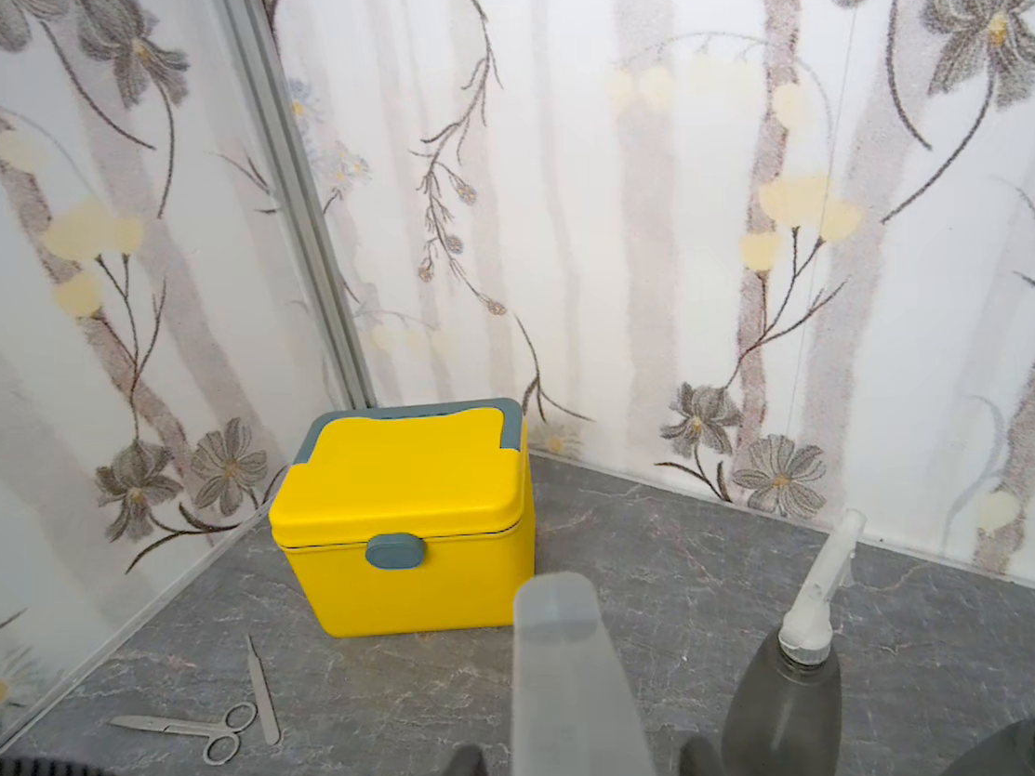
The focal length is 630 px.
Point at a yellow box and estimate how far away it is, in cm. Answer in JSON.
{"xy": [402, 519], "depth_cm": 52.2}
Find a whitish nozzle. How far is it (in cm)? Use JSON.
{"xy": [804, 638], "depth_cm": 38.6}
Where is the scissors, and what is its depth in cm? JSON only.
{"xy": [221, 731], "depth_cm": 54.9}
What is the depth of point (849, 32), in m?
0.476
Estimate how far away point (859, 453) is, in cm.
63.6
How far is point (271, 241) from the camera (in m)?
0.749
